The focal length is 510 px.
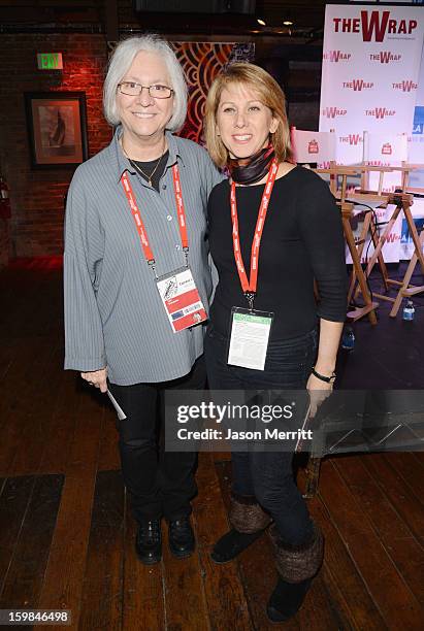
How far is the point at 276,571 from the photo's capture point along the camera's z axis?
1767 mm

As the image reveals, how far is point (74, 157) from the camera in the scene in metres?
6.74

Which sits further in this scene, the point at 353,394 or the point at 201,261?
the point at 353,394

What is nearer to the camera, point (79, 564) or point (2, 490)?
point (79, 564)

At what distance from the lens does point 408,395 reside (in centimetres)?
271

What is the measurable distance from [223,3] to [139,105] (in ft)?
10.4

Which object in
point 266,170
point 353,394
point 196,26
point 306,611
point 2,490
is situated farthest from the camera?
point 196,26

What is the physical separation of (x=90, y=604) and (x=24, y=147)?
629 cm

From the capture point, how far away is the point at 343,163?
15.5 feet

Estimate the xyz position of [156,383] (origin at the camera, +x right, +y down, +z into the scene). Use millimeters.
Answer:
(-180, 218, 1647)

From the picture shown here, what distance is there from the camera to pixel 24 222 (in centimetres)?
693

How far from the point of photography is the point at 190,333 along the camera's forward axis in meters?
1.62

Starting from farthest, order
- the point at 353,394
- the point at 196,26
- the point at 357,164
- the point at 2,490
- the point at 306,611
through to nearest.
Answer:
the point at 196,26 > the point at 357,164 > the point at 353,394 > the point at 2,490 > the point at 306,611

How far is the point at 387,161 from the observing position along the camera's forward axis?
4.75 metres

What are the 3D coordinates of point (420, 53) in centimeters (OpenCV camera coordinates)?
(187, -236, 458)

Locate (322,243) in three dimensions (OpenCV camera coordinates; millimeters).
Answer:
(279, -181, 1287)

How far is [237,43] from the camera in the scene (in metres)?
6.17

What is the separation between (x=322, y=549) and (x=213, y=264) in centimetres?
99

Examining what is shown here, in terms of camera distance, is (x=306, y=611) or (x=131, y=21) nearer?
(x=306, y=611)

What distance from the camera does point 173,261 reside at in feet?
4.98

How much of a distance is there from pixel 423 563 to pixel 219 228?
1398 millimetres

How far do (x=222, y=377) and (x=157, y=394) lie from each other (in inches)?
12.2

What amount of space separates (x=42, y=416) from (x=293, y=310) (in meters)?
1.99
